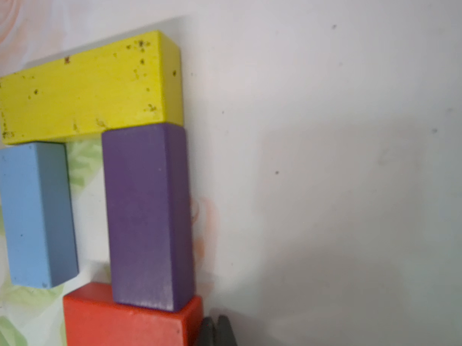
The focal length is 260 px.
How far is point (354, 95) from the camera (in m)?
0.077
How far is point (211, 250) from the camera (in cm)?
9.9
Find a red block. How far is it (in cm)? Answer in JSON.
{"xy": [128, 343], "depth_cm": 9.8}
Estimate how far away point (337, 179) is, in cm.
8.0
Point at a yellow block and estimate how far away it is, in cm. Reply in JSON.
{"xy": [111, 87], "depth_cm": 9.3}
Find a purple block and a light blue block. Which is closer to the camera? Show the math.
Purple block: at (143, 152), depth ≈ 9.0 cm
Light blue block: at (32, 165), depth ≈ 11.2 cm
Comparison: 9.0 < 11.2
Closer to the camera: purple block
